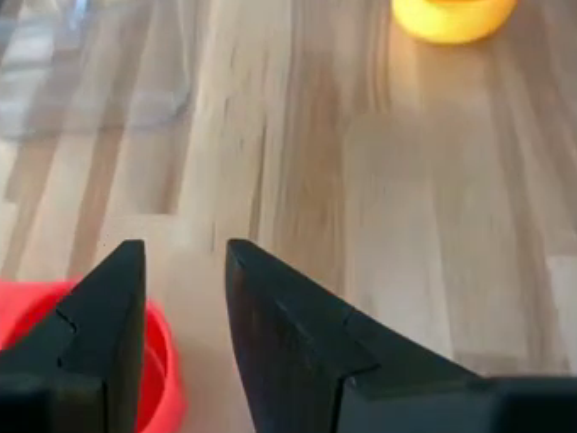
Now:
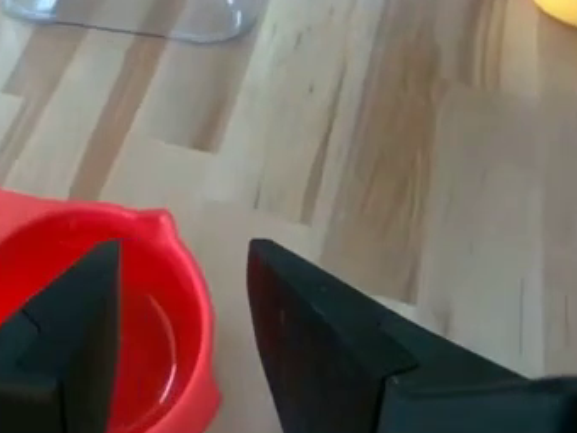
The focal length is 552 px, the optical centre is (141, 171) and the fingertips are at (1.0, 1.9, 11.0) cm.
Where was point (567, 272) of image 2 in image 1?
[460, 251]
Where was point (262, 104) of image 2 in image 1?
[205, 166]
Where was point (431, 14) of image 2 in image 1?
[329, 59]
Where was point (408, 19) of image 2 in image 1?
[310, 67]
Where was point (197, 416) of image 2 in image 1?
[170, 420]
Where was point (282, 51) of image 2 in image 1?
[215, 117]
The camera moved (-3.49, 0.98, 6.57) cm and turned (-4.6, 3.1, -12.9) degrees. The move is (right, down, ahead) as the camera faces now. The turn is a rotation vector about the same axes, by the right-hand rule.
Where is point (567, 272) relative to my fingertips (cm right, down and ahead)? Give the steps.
Match in image 1: (460, 251)
Lens distortion: small
With the camera's turn undone = (460, 251) rotated by (4.6, -3.1, 12.9) degrees = (398, 268)
Shift in x = 398 - 567 = -169 px
Pixels from centre = 398 - 141 = 257 px
Depth = (focal length · move right - pixels from centre · move ahead) / shift = (552 · (-3.49) - 257 · 6.57) / (-169) = (-1926.48 - 1688.49) / (-169) = -3614.97 / (-169) = 21.4 cm
Right of the camera ≈ 16.8 cm
Down from the camera ≈ 4.0 cm
Offset = (right, down, depth) - fingertips = (16.8, 4.0, 21.4) - (1.0, 1.9, 11.0) = (15.8, 2.1, 10.4) cm
Between the fingers? no
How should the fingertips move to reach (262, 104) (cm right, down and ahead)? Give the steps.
Match in image 1: (205, 166)
Lens distortion: small
With the camera's turn undone = (205, 166) rotated by (4.6, -3.1, 12.9) degrees = (180, 133)
Shift in x = 180 - 262 = -82 px
Pixels from centre = 180 - 141 = 39 px
Depth = (focal length · move right - pixels from centre · move ahead) / shift = (552 · (-3.49) - 39 · 6.57) / (-82) = (-1926.48 - 256.23) / (-82) = -2182.71 / (-82) = 26.6 cm
Right of the camera = (x - centre x) · depth / focal length = (262 - 141) · 26.6 / 552 = 5.8 cm
Down from the camera = (y - centre y) · depth / focal length = (104 - 171) · 26.6 / 552 = -3.2 cm
Offset = (right, down, depth) - fingertips = (5.8, -3.2, 26.6) - (1.0, 1.9, 11.0) = (4.8, -5.1, 15.6) cm
Between the fingers? no
